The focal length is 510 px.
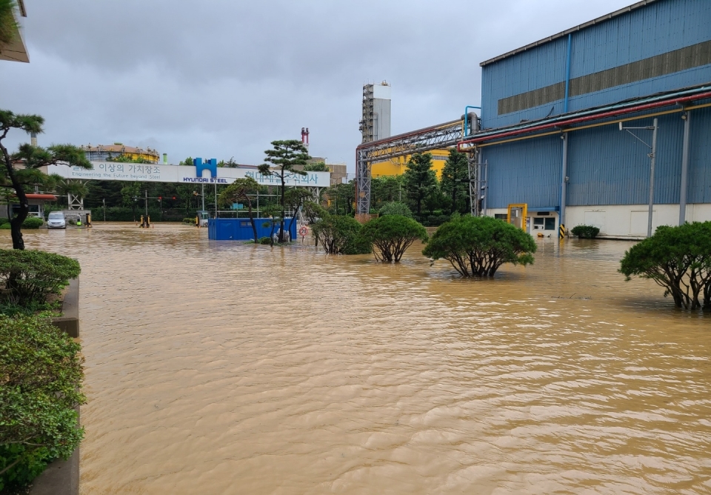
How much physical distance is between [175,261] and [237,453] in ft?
44.9

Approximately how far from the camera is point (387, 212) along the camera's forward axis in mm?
48062

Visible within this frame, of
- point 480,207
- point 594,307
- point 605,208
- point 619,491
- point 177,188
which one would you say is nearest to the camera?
point 619,491

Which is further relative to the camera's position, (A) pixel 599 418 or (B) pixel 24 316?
(B) pixel 24 316

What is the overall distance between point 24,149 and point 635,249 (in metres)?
11.1

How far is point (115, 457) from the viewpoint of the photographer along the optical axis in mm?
3461

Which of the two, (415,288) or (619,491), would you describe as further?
(415,288)

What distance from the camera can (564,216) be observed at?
33812 millimetres

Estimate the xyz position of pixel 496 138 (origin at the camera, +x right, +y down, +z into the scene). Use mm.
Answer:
(10053, -7784, 36688)

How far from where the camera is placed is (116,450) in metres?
3.56

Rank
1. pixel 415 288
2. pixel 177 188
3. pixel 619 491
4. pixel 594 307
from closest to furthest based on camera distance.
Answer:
pixel 619 491 < pixel 594 307 < pixel 415 288 < pixel 177 188

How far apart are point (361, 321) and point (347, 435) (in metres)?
3.82

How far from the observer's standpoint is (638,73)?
95.3ft

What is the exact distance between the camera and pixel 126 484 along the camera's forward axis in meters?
3.15

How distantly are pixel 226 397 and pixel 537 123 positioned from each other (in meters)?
33.1

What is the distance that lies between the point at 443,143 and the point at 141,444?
38.3 meters

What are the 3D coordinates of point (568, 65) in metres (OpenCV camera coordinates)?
(13.54, -11.57, 32.75)

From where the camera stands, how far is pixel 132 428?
3904 millimetres

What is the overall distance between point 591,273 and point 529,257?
127 inches

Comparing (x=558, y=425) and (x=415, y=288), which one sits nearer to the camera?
(x=558, y=425)

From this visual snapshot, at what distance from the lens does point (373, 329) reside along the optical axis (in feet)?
23.3

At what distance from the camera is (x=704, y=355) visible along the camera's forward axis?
5.82m

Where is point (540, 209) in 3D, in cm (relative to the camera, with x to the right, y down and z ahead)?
(1265, -261, 3525)
